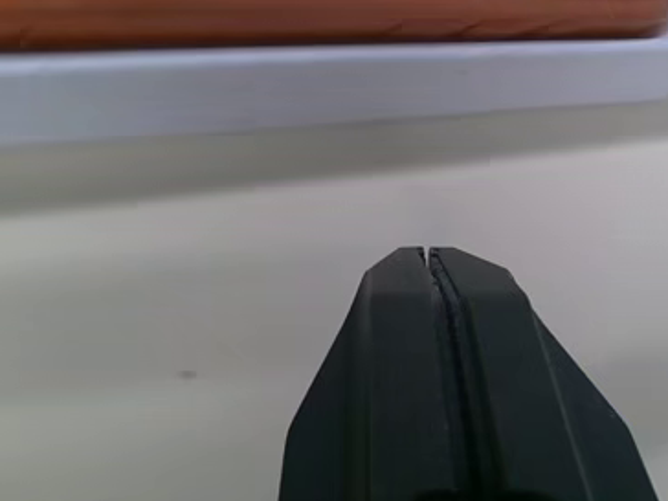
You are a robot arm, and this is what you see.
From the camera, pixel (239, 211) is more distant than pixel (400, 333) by 44 mm.
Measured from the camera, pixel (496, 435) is 61 mm away.
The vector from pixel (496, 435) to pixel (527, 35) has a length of 96 mm.
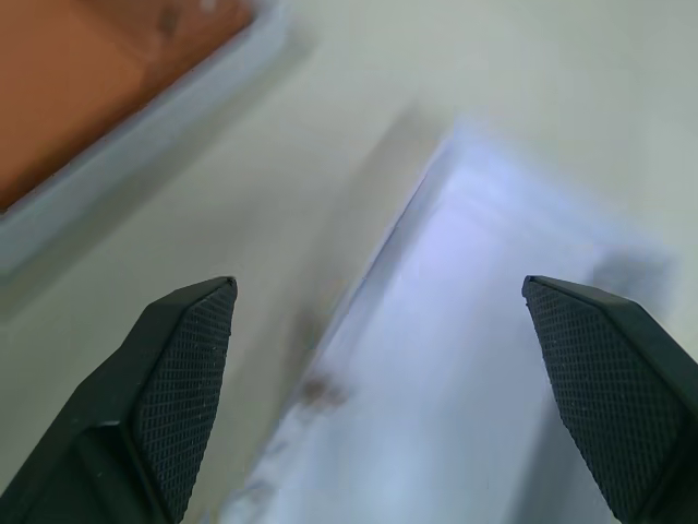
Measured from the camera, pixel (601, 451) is 72 mm away.
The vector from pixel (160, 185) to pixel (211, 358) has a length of 89 mm.
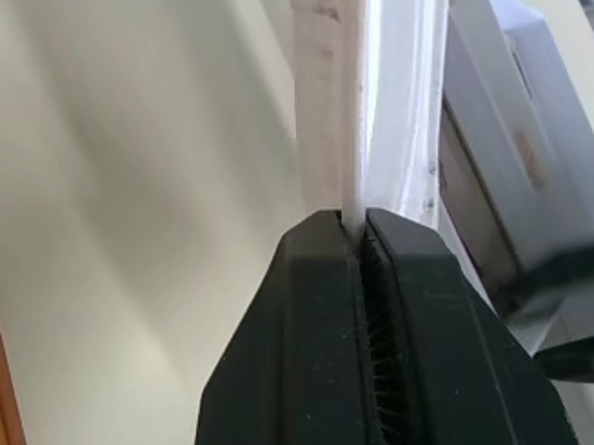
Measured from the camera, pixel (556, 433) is 64 mm away.
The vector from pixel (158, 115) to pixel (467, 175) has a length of 166 mm.
